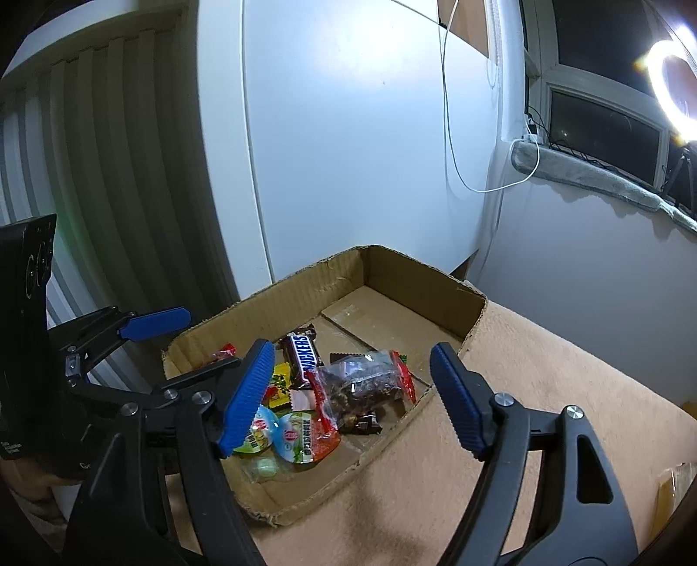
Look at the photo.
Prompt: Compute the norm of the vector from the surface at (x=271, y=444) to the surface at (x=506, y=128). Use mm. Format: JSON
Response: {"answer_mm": 795}

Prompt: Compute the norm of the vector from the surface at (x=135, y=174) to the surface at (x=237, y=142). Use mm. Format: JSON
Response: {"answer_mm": 169}

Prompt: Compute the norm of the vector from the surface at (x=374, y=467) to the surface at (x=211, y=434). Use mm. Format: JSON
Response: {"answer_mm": 154}

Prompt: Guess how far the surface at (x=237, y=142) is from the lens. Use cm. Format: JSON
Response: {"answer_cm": 17.5}

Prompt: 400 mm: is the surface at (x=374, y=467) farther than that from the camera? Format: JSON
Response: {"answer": false}

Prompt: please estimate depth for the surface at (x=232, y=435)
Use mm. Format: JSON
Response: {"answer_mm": 66}

